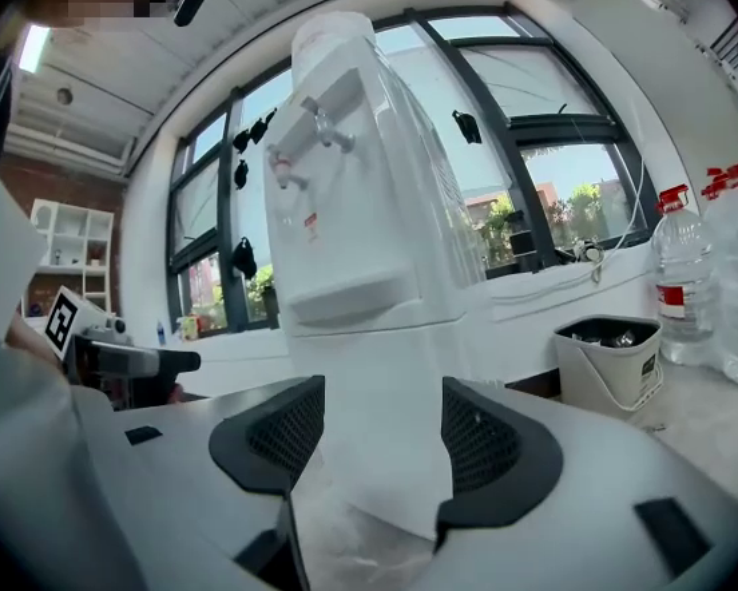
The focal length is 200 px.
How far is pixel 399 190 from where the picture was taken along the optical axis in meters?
0.18

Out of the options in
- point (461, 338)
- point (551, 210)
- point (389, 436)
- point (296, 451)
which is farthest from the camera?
point (551, 210)

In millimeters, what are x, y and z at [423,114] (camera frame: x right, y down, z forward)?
(98, -334, 286)

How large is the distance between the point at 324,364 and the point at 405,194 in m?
0.24

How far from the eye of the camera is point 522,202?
2.206 ft

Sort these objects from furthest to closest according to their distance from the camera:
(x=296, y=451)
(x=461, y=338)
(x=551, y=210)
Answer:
(x=551, y=210), (x=461, y=338), (x=296, y=451)

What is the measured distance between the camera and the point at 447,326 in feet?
0.55

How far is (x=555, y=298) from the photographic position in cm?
44.7

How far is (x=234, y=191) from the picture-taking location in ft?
3.88

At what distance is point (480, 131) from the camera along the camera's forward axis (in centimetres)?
74.6

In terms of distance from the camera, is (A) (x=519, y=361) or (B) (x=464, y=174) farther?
(B) (x=464, y=174)

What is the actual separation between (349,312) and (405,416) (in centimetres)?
13.2

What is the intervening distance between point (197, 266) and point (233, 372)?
1108 mm

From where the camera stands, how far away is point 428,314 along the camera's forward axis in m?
0.18

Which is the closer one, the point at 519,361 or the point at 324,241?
the point at 324,241

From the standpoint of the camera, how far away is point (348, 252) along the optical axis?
262mm

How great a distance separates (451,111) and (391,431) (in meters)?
1.33

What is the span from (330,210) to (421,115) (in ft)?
0.79

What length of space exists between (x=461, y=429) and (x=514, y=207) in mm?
1005

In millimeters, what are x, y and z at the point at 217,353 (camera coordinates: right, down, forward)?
(-712, 280, 820)

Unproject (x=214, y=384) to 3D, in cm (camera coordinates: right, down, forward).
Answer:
(-77.7, 45.5, 84.8)

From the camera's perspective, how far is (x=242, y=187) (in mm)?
1166

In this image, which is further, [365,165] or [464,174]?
[464,174]
